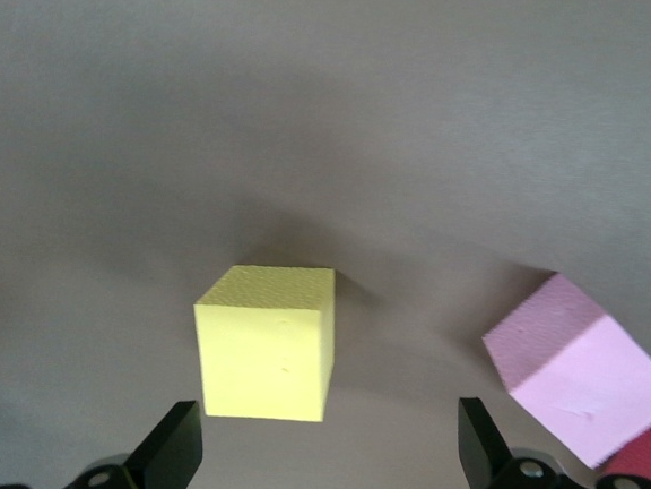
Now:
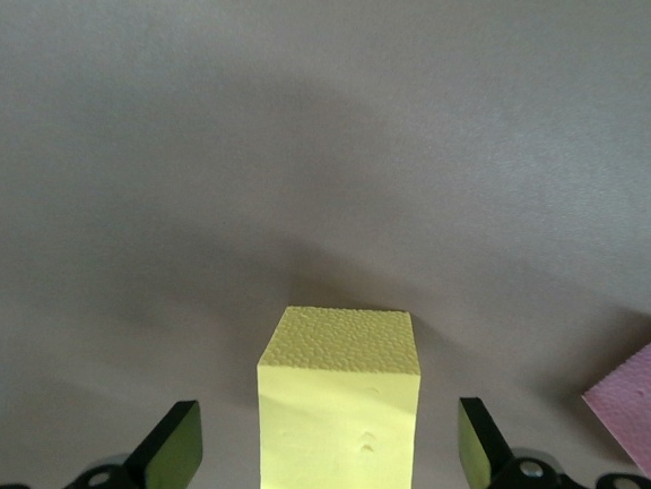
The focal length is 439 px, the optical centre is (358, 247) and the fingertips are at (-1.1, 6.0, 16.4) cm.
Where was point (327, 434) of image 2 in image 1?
[252, 359]
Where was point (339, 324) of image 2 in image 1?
[271, 277]
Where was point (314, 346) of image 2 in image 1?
[244, 292]
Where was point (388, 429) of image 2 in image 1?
[298, 354]
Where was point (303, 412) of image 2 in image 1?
[231, 341]
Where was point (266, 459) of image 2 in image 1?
[206, 380]
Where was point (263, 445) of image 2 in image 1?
[204, 369]
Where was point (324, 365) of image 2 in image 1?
[247, 304]
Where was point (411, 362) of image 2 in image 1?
[317, 302]
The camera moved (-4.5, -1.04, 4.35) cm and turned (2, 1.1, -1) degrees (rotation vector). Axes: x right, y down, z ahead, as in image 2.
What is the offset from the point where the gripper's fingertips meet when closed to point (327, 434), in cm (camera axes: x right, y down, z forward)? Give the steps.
In image 1: (252, 359)
Lens distortion: small
With the camera's turn undone = (252, 359) rotated by (-2, -1.1, 1) degrees = (240, 374)
Shift in x = 240 − 327 = -87 px
Pixels from centre = 240 − 358 = -118 px
Depth = (focal length × move right − pixels from centre × move ahead) / shift = (439 × (-4.5) − (-118) × 4.35) / (-87) = (-1975.5 − (-513.3)) / (-87) = -1462.2 / (-87) = 16.8 cm
Right of the camera = (x − centre x) × depth / focal length = (327 − 358) × 16.8 / 439 = -1.2 cm
Down from the camera = (y − centre y) × depth / focal length = (434 − 247) × 16.8 / 439 = 7.2 cm
From the fingertips = (right, down, depth) − fingertips = (-1.2, 7.2, 16.8) − (-1.1, 6.0, 16.4) = (-0.1, 1.2, 0.4) cm
Between the fingers? maybe
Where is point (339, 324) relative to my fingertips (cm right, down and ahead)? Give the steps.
In image 1: (271, 277)
Lens distortion: small
With the camera's turn undone = (271, 277) rotated by (-2, -1.1, 1) degrees = (261, 291)
Shift in x = 261 − 339 = -78 px
Pixels from centre = 261 − 358 = -97 px
Depth = (focal length × move right − pixels from centre × move ahead) / shift = (439 × (-4.5) − (-97) × 4.35) / (-78) = (-1975.5 − (-421.95)) / (-78) = -1553.55 / (-78) = 19.9 cm
Right of the camera = (x − centre x) × depth / focal length = (339 − 358) × 19.9 / 439 = -0.9 cm
Down from the camera = (y − centre y) × depth / focal length = (324 − 247) × 19.9 / 439 = 3.5 cm
From the fingertips = (right, down, depth) − fingertips = (-0.9, 3.5, 19.9) − (-1.1, 6.0, 16.4) = (0.2, -2.5, 3.5) cm
Between the fingers? no
